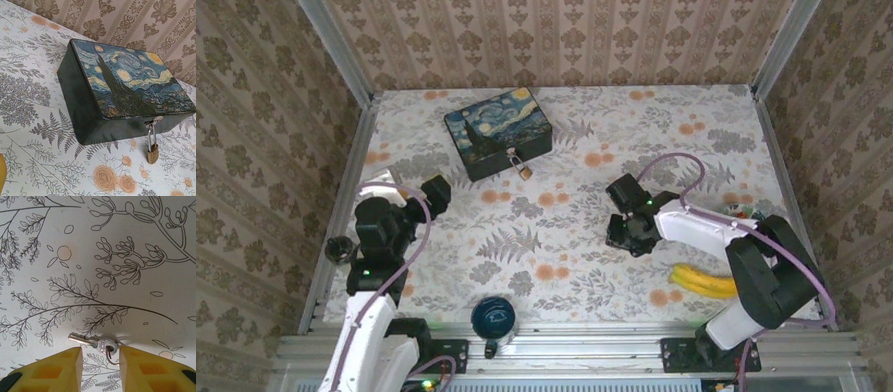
how far from the padlock located at x=153, y=154 are the gripper tips right now
11.7 in
